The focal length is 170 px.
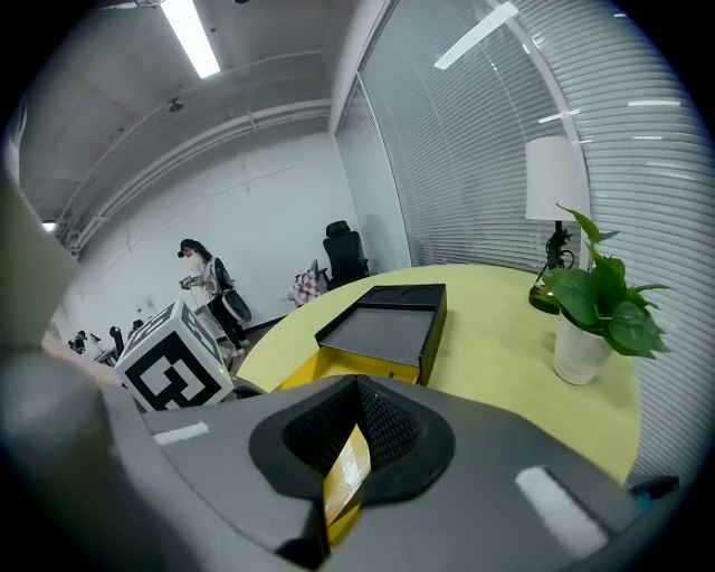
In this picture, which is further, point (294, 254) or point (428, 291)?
point (294, 254)

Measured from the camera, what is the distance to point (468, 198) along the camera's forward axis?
25.57 inches

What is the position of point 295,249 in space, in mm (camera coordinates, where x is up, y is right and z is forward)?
(530, -882, 2268)

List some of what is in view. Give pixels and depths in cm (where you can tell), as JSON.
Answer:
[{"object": "black box", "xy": [385, 327], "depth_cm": 31.0}, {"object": "person", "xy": [207, 279]}]

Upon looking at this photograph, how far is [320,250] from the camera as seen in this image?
233.9cm

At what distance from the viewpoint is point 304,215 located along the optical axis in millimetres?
2166

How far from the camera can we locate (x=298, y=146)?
1.90m

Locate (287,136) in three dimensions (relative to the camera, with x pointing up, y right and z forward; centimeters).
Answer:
(214.3, -100.2, 182.9)

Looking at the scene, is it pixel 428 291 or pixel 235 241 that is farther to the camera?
pixel 235 241

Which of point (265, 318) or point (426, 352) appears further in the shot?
point (265, 318)

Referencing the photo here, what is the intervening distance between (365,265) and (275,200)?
1.53 metres

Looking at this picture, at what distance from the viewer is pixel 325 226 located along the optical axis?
226.2 cm

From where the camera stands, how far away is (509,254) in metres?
0.55

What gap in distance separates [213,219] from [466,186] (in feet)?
9.47

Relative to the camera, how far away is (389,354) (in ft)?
0.79

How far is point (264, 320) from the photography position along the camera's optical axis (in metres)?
2.38

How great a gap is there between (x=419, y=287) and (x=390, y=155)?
3.802ft

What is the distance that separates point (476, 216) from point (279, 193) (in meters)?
2.33
